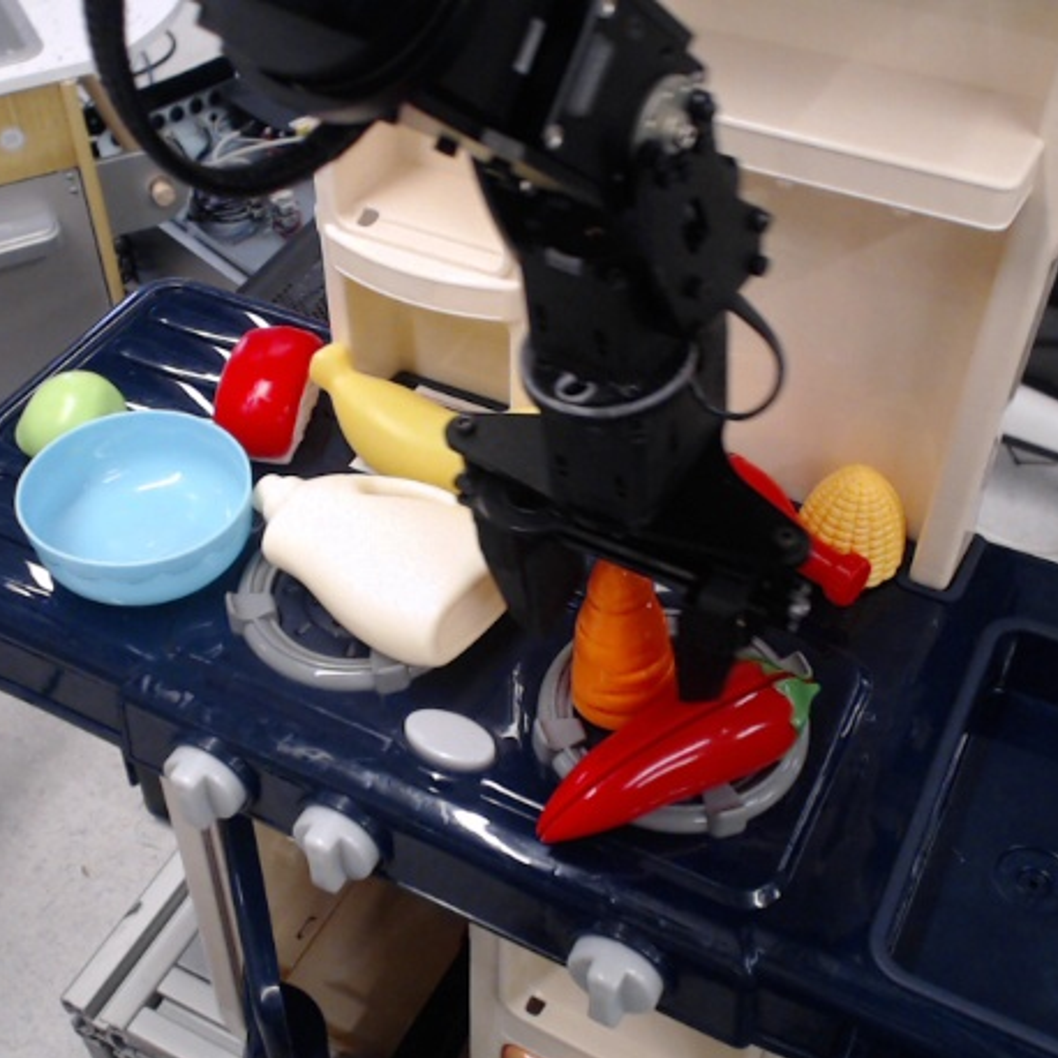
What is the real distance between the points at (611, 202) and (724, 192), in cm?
3.6
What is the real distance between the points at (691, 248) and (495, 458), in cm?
9.4
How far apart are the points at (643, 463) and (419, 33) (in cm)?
14.4
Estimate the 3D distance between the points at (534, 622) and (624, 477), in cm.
8.4
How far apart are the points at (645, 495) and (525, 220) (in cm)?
7.3
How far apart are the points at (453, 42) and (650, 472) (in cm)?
15.0
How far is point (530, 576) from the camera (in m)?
0.388
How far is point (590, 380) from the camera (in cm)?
31.1
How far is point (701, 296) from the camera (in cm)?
29.6
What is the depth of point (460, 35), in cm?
19.4
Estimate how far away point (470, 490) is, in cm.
38.1
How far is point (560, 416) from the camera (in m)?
0.311
